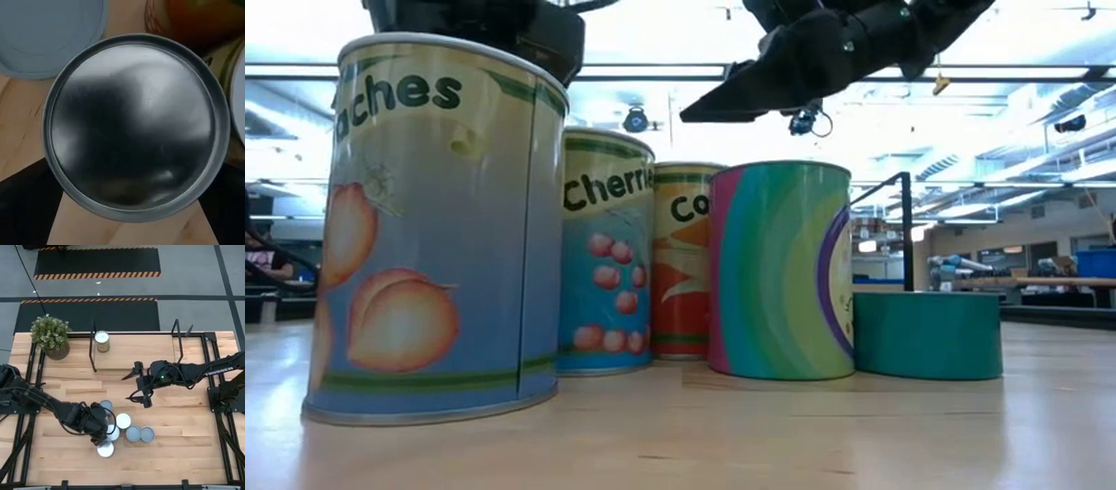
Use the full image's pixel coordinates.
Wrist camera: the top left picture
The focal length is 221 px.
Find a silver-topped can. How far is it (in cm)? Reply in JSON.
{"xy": [136, 126], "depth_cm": 8.3}
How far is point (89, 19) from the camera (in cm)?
9.8
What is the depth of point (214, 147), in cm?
8.1
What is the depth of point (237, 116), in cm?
9.1
